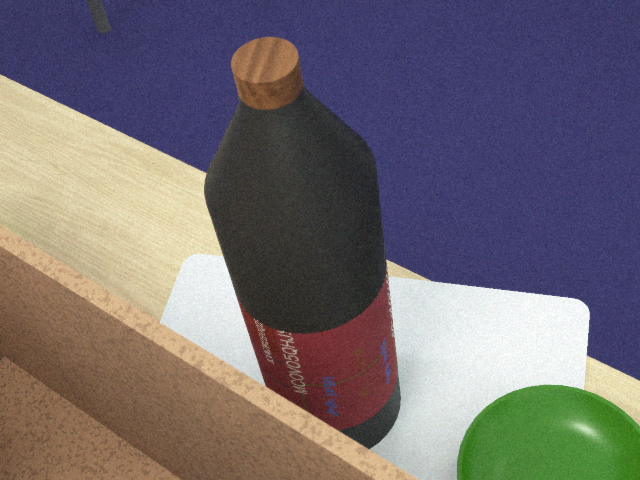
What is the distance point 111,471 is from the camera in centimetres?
65.2

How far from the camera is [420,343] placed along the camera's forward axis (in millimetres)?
688

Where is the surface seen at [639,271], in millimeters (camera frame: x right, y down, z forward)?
(492, 48, 1485)

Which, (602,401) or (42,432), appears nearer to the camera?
(602,401)

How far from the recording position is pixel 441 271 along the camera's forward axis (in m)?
1.53

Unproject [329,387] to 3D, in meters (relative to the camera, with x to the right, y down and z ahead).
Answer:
(0.006, 0.087, 0.567)

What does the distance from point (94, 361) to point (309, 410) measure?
13.3 centimetres

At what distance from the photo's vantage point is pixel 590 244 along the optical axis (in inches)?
60.10

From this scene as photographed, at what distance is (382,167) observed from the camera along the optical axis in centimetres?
167.8

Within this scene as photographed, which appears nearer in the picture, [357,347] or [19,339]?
[357,347]

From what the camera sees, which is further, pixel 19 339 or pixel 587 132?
pixel 587 132

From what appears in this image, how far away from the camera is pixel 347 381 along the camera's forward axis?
22.30 inches

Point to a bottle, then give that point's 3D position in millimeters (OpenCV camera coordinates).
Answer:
[306,246], at (-6, 3, 461)

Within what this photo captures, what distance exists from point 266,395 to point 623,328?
1109 mm

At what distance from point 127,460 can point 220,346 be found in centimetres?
10.5

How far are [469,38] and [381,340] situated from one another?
4.556 ft

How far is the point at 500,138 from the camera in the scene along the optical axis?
1.69 m

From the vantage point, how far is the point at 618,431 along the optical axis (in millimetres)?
615
